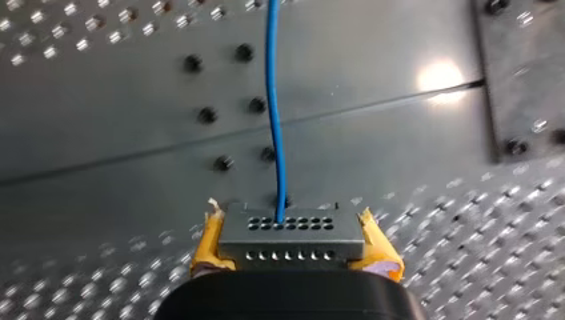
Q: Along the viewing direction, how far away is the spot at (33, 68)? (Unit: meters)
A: 0.232 meters.
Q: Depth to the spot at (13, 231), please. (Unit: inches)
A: Looks like 10.0 inches.
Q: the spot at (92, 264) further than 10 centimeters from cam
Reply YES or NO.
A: YES.
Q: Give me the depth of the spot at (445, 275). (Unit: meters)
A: Maybe 0.253 meters.
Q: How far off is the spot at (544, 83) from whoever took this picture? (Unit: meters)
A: I'd say 0.225 meters.
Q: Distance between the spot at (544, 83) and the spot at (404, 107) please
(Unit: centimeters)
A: About 7.7 centimeters.
